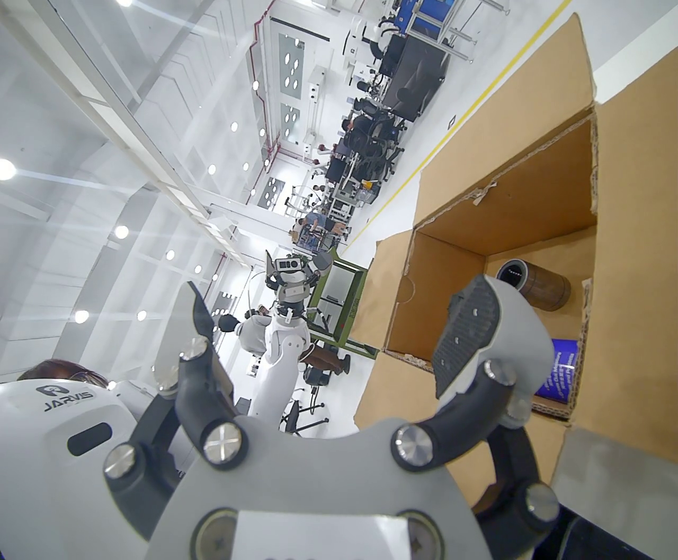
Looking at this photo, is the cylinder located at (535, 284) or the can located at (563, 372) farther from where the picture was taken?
the cylinder
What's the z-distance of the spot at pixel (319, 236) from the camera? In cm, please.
581.8 cm
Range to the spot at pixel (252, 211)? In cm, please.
610.6 cm
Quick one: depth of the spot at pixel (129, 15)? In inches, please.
126.1 in
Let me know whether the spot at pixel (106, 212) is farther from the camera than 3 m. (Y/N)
Y
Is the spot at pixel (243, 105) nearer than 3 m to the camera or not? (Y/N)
N
